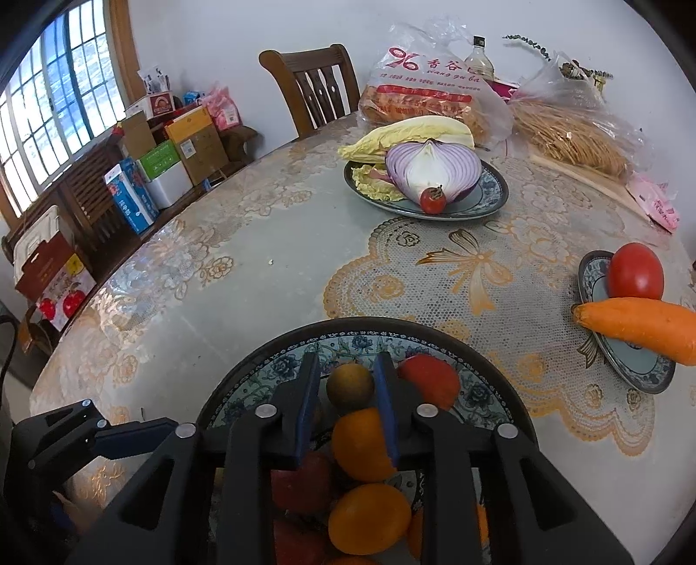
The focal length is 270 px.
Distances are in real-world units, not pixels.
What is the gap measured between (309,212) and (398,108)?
0.279 m

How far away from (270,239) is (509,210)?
0.795 ft

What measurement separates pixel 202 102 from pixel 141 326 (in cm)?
167.1

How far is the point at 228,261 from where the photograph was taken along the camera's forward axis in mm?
218

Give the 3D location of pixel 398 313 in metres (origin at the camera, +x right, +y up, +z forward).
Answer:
(0.032, -0.014, 0.171)

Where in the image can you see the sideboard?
(115, 250)

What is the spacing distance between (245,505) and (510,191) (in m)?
0.349

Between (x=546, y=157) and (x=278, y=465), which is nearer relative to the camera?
(x=278, y=465)

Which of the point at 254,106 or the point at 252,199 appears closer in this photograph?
the point at 252,199

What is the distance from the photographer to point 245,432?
0.066 m

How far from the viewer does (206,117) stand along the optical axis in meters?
1.174

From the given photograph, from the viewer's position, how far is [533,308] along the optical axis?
162 mm

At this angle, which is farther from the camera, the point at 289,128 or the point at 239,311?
the point at 289,128

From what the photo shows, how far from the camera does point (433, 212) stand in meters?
0.198

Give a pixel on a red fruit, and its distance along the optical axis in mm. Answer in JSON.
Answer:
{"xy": [429, 380], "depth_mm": 111}

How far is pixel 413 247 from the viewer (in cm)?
20.8

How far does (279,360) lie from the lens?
0.458ft

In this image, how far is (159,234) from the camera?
10.54 inches

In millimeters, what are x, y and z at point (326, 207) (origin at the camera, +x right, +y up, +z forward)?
(-21, 84, 254)
